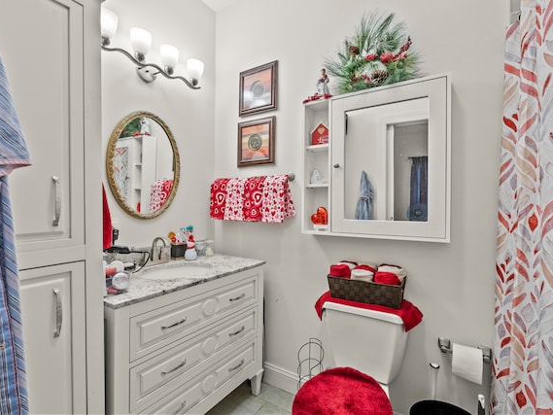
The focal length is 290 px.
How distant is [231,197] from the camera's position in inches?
84.4

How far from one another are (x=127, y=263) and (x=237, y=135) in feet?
3.85

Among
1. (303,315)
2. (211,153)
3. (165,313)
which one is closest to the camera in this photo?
(165,313)

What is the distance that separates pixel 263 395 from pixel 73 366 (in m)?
1.33

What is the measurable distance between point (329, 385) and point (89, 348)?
987 millimetres

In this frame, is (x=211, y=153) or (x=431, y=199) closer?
(x=431, y=199)

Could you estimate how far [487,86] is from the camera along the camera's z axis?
4.54ft

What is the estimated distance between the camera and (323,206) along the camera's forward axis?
1898 millimetres

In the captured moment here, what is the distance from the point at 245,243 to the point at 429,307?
1281mm

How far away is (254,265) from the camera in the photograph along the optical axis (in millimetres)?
1898

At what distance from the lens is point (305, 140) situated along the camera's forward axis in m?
1.83

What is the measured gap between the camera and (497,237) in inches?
53.2

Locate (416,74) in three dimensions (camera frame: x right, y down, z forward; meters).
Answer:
(0.76, -0.72, 1.56)

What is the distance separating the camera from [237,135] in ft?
7.36

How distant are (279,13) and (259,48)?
0.26 m

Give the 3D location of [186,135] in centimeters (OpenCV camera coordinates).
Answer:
(-67, -53, 217)

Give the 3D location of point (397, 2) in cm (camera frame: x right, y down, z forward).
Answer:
(69, -116, 162)

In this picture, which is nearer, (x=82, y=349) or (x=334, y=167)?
(x=82, y=349)

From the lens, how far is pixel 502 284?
4.13 feet

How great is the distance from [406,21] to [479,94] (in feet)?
1.91

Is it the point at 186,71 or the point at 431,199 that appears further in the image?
the point at 186,71

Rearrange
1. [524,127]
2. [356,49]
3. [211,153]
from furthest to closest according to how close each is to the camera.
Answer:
[211,153], [356,49], [524,127]

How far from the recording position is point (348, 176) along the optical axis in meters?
1.68
